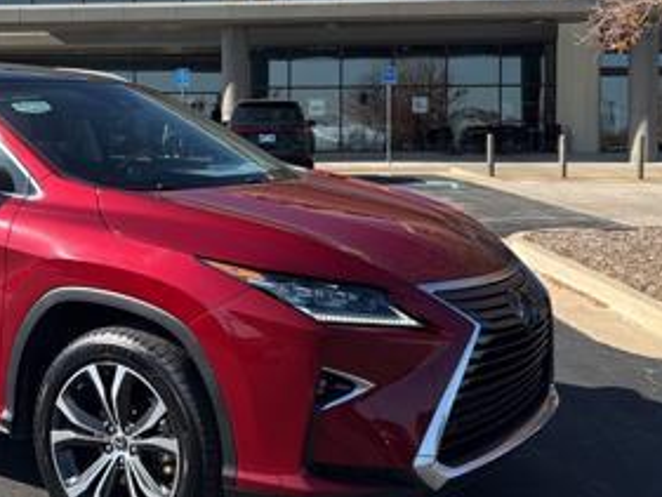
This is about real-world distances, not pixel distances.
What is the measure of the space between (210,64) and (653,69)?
14.2 meters

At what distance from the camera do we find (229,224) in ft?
10.8

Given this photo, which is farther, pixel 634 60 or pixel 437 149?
pixel 437 149

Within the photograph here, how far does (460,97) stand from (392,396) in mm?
30122

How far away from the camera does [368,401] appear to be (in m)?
3.11

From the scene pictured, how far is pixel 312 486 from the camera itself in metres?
3.12

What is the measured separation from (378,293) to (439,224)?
30.2 inches

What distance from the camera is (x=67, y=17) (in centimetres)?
2590

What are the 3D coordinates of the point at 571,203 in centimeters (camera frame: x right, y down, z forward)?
(396, -79, 1686)

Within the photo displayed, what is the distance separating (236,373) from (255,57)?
99.1 ft

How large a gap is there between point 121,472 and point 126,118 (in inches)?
67.8

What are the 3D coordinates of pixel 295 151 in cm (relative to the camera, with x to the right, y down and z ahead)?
(-68, -182, 1816)

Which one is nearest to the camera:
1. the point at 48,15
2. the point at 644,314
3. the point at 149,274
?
the point at 149,274

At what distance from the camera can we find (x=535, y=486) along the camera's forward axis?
4298 mm

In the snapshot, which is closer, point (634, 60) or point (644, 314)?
point (644, 314)

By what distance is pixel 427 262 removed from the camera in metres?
3.39

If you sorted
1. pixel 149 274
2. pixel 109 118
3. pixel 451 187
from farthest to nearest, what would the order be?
pixel 451 187 → pixel 109 118 → pixel 149 274

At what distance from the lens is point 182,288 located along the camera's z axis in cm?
315

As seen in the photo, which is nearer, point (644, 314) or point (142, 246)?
point (142, 246)

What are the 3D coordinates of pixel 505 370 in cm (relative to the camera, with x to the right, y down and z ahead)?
(59, 42, 353)

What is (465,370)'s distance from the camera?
326 cm

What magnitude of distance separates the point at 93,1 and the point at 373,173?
15.6 metres

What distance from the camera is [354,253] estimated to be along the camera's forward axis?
3250mm
